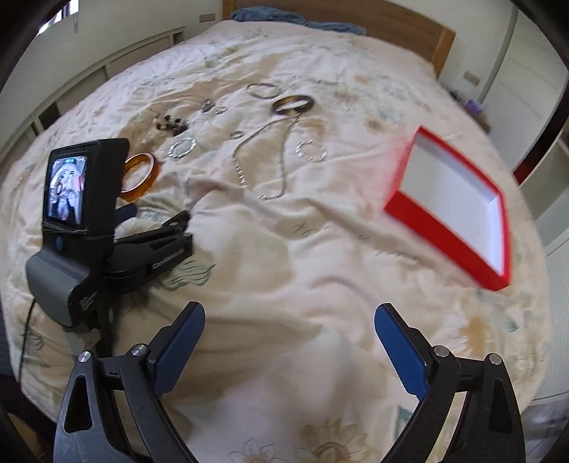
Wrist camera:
- The open red box at (x=452, y=199) further away than the point at (x=308, y=66)?
- No.
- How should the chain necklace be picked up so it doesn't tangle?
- Lift it gently by one end.
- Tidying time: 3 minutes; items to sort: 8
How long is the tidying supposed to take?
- The tidying is supposed to take 3 minutes.
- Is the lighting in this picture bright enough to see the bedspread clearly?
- Yes, the scene is brightly lit and the bedspread is easy to see.
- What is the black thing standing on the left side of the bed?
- It is a black robotic gripper device with a small screen mounted on it.
